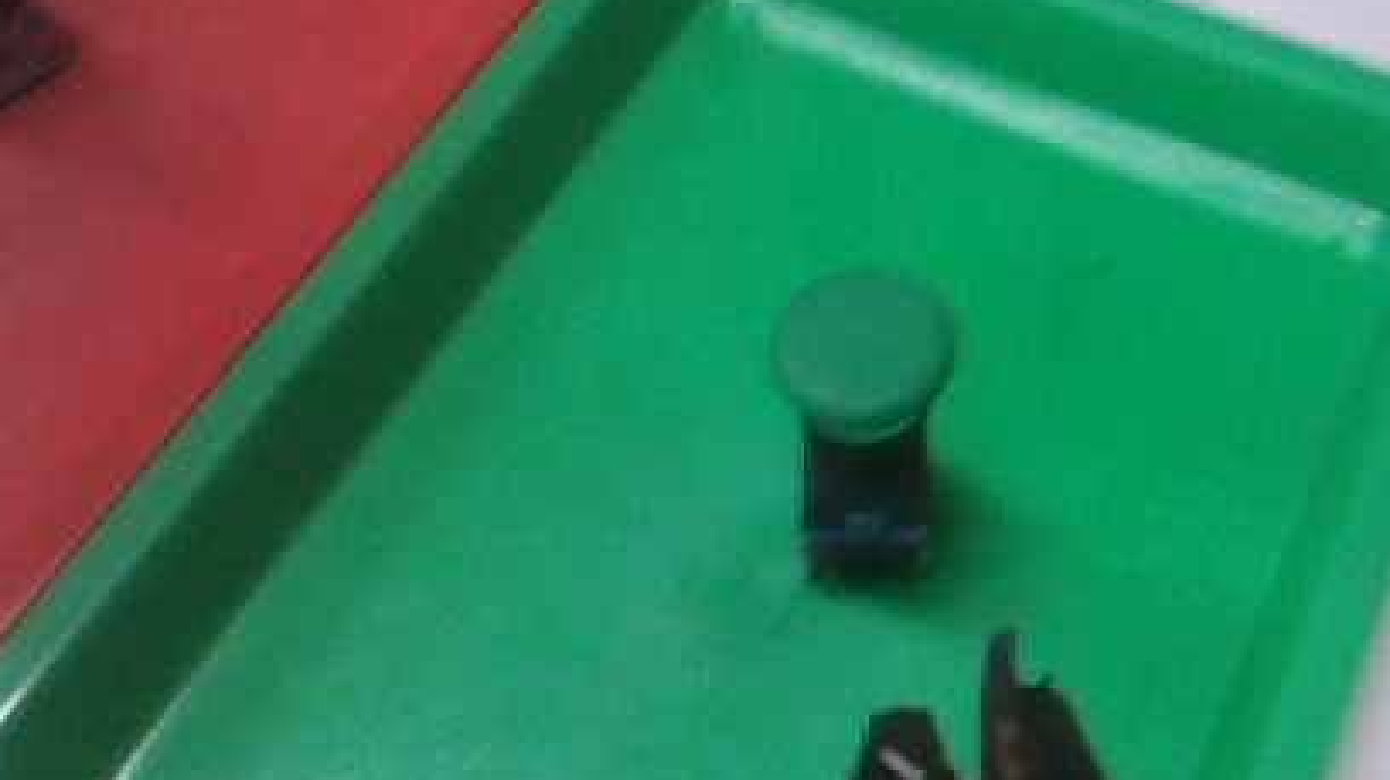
(1) What displacement of the green tray seen at column 413, row 754, in camera-frame left/right, up/down and forward/back, would make it coincide with the green button seen at column 867, row 332?
1. left 4 in, then down 4 in, then back 1 in
2. right 4 in, then up 4 in, then back 1 in
3. left 4 in, then up 4 in, then back 1 in
4. right 4 in, then down 4 in, then back 1 in
Solution: 2
(2) Can you tell me if the green button is too wide for a gripper that opens to 1 in?
1. Yes
2. No
Solution: 1
